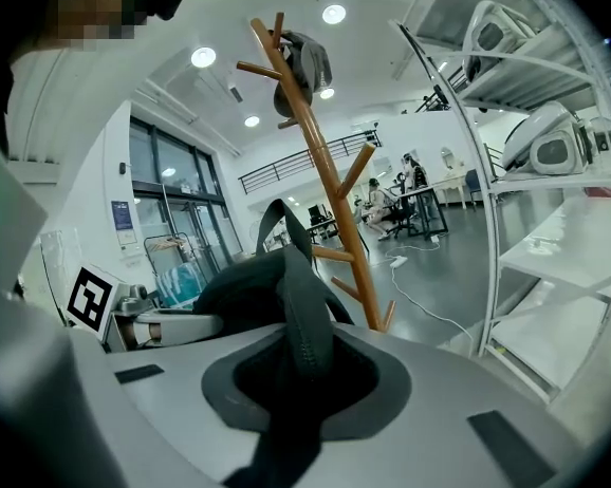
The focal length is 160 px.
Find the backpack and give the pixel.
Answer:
(253, 283)

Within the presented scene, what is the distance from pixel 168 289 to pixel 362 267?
6.995 feet

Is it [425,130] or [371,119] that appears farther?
[371,119]

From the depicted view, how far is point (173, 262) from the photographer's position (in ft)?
8.261

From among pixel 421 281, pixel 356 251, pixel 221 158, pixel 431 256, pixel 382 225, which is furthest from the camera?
pixel 221 158

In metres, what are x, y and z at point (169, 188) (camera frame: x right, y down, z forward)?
(-2.983, -1.200, 2.778)

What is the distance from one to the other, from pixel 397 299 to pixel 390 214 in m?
2.159

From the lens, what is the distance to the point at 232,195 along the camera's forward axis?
16.554 feet

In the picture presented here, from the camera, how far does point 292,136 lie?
17.903ft

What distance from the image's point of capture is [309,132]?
24.3 cm

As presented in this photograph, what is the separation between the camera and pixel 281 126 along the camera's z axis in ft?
1.020

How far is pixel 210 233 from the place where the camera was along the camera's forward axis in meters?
3.975

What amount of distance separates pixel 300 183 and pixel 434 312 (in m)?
5.794

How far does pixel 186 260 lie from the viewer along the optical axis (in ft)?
9.282

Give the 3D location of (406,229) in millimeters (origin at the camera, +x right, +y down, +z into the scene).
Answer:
(2044, -285, 2887)

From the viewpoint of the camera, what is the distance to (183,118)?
9.793ft

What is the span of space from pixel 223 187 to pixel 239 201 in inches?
30.32

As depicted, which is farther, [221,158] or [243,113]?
[221,158]
